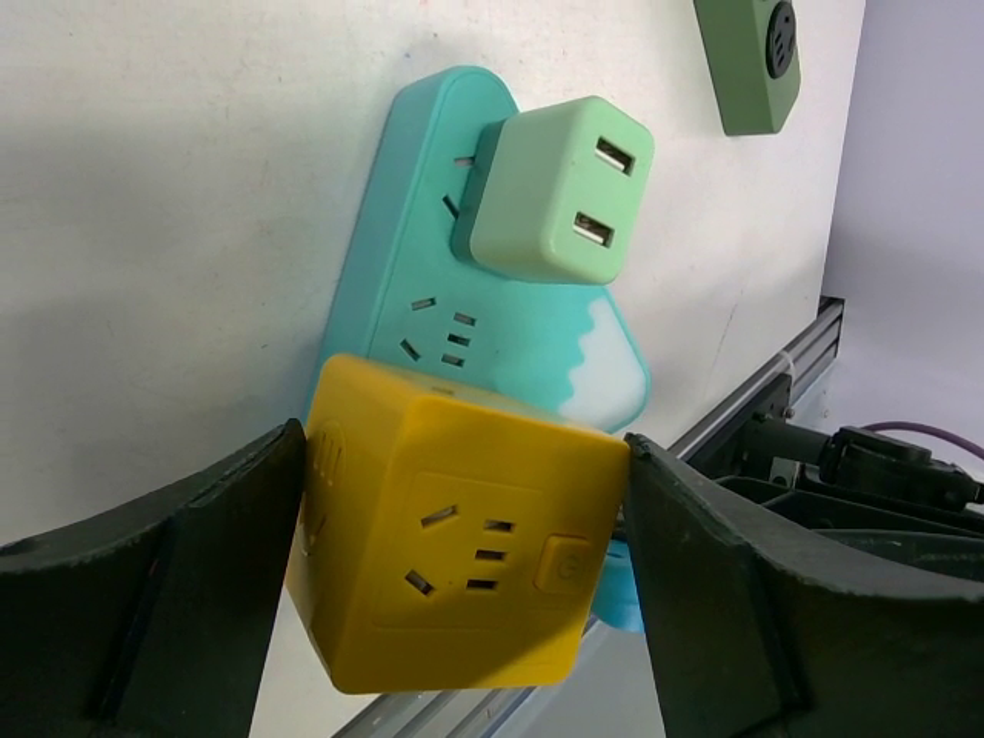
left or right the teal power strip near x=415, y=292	Left
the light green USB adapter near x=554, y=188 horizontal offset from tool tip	Right by 2cm
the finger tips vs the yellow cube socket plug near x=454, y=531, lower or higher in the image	Higher
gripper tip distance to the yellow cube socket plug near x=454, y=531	4cm
